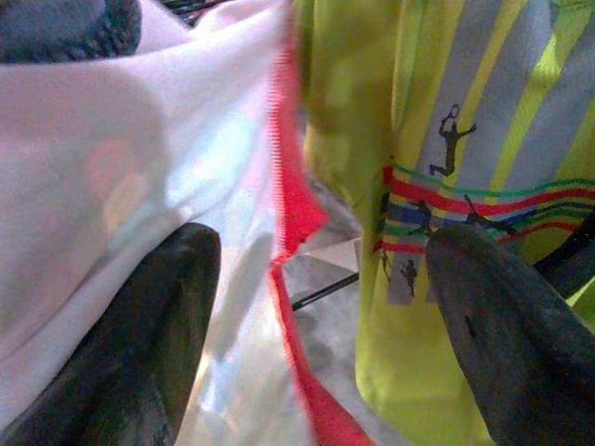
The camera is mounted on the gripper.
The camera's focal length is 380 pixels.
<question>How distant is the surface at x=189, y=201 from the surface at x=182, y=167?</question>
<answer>Approximately 0.010 metres</answer>
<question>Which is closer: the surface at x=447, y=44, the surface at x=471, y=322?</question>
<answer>The surface at x=471, y=322</answer>
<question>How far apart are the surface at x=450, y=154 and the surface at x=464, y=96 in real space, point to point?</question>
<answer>Approximately 0.035 metres</answer>
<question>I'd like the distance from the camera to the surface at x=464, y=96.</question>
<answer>Approximately 0.202 metres</answer>
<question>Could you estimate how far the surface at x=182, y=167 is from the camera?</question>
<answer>Approximately 0.091 metres</answer>
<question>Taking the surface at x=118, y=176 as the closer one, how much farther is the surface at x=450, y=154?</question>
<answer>Approximately 0.150 metres</answer>
